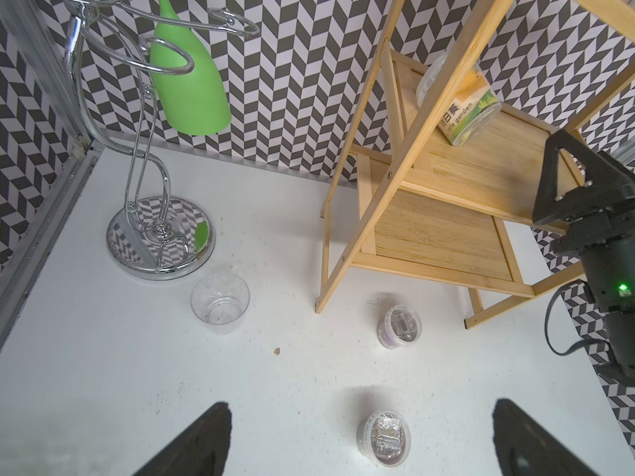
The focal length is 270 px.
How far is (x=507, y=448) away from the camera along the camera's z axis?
6.8cm

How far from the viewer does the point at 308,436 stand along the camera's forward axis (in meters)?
0.383

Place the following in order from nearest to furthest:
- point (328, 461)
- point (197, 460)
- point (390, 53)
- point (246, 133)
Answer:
point (197, 460)
point (390, 53)
point (328, 461)
point (246, 133)

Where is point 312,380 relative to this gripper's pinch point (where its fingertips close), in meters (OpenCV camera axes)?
(-0.018, 0.162, 0.333)

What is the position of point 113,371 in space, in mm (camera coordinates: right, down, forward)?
(-269, 168, 380)

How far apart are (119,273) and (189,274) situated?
3.73 inches

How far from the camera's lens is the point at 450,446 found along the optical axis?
0.415 m

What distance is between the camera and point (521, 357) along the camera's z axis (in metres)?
0.540

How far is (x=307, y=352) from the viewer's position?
0.445 m

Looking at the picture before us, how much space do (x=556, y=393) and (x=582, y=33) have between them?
2.199 ft

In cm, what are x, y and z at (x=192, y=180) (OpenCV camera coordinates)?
(-24.2, -10.4, 56.8)

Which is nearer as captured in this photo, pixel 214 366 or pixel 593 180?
pixel 593 180

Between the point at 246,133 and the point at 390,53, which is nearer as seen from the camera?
the point at 390,53

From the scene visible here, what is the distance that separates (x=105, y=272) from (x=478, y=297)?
26.40 inches

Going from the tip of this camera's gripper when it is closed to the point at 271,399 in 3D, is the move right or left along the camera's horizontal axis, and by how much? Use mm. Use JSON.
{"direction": "left", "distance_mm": 79}

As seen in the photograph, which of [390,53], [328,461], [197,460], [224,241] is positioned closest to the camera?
[197,460]

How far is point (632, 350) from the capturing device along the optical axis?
18.2 centimetres

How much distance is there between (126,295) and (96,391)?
0.122 meters

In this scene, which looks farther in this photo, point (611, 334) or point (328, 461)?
point (328, 461)

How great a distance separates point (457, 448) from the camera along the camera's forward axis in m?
0.417

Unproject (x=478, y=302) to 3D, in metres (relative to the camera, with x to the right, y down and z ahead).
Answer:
(0.342, 0.128, 0.525)

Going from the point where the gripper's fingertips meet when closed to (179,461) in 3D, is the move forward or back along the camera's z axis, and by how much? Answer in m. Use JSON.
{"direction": "back", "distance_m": 0.024}

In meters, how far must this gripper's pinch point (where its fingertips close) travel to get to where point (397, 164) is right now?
0.181

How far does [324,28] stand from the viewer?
446mm

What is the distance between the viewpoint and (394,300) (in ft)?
1.761

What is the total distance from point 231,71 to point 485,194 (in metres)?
0.459

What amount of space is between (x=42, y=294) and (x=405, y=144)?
512 mm
